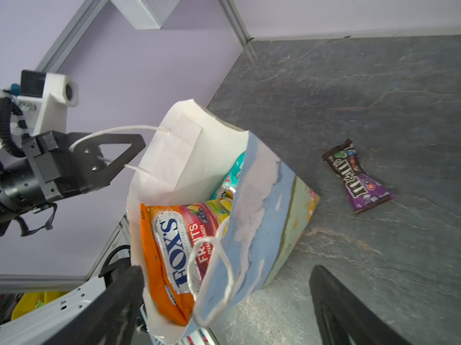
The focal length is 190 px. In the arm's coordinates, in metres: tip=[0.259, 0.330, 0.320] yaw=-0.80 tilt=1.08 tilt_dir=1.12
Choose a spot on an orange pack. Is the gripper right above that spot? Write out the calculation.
Orange pack: pixel (174, 226)
Going straight down, the gripper lands at: (325, 285)
Error right in the image: about -0.125 m
Error up in the image: about 0.054 m
Image right, in the arm's axes = (cos(yaw), sin(yaw)) = (cos(-0.80), sin(-0.80)) = (0.697, -0.717)
Image up, in the arm's axes = (-sin(yaw), cos(yaw)) = (0.717, 0.697)
Move = error right * image right + error up * image up = -0.125 * (0.697, -0.717) + 0.054 * (0.717, 0.697) = (-0.048, 0.127) m
Goal = tip + move = (0.259, 0.330) + (-0.048, 0.127) = (0.211, 0.457) m
Distance to move = sqrt((-0.048)^2 + 0.127^2) = 0.136 m
Lined up (within 0.02 m)? 0.136 >= 0.02, so no
